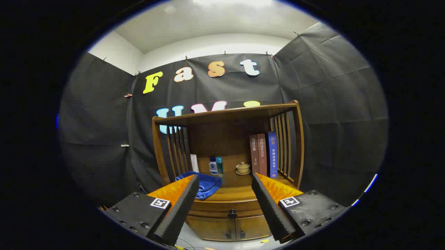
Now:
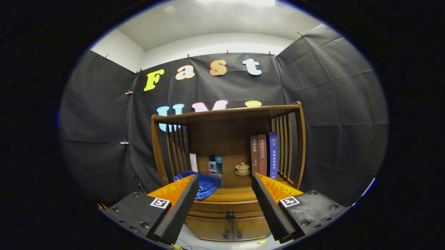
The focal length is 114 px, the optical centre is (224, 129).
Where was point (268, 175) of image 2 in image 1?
[268, 173]
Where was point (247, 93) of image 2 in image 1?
[245, 94]
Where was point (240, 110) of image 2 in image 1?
[238, 110]
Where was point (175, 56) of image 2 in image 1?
[173, 58]
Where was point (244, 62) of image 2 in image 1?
[241, 63]
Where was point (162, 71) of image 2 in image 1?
[161, 73]
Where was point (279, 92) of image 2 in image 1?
[277, 91]
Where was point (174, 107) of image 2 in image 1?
[173, 109]
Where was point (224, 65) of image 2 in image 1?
[222, 66]
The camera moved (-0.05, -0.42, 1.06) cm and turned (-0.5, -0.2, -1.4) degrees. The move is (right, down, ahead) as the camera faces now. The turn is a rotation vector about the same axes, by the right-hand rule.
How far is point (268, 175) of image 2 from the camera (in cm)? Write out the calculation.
In image 1: (268, 173)
Lens distortion: too large to triangulate
Depth by eye ≈ 50.9 cm
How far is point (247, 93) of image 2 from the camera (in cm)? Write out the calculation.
In image 1: (245, 94)
Lens distortion: too large to triangulate
Depth by eye ≈ 116.0 cm
